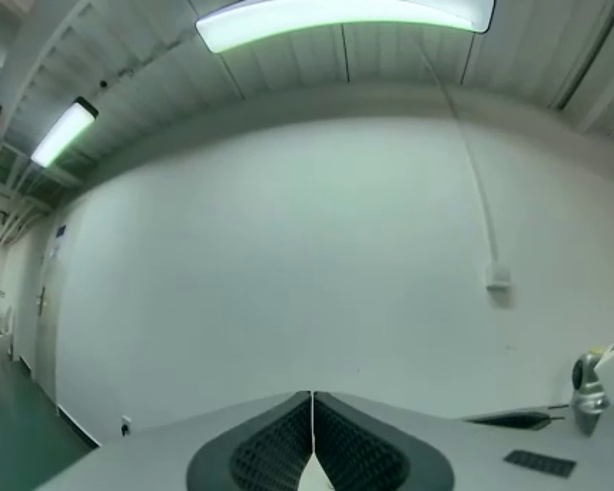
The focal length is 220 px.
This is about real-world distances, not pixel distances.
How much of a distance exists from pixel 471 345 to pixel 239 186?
1.28 meters

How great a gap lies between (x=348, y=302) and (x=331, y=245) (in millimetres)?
245

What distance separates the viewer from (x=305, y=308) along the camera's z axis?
798mm

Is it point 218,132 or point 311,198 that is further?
point 218,132

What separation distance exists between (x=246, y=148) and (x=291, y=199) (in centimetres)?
53.2

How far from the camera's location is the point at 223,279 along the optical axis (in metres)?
0.94

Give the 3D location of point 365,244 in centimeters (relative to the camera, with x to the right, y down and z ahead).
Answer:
(23.3, -0.9, 85.0)

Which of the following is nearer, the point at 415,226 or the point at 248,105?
the point at 415,226

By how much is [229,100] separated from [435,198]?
5.583ft

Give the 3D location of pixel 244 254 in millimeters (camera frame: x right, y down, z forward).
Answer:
(-285, 35, 968)

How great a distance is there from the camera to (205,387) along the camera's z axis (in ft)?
2.48

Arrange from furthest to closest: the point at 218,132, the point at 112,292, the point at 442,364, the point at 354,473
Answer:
the point at 218,132 > the point at 112,292 > the point at 442,364 > the point at 354,473

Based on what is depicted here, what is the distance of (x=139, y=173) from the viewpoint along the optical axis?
61.52 inches

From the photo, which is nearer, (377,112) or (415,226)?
(415,226)

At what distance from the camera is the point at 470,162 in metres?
0.90

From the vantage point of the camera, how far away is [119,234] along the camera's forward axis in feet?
4.39

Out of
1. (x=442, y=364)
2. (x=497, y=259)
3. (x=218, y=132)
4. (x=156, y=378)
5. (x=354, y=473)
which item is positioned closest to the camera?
(x=354, y=473)

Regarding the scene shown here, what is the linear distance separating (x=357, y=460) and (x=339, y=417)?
18 millimetres

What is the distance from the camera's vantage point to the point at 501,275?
2.182 ft

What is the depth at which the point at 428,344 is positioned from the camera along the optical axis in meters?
0.64

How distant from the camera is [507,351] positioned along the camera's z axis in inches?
21.69

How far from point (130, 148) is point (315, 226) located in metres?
2.26

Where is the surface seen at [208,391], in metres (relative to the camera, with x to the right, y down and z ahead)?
(-0.433, 0.605, 0.746)
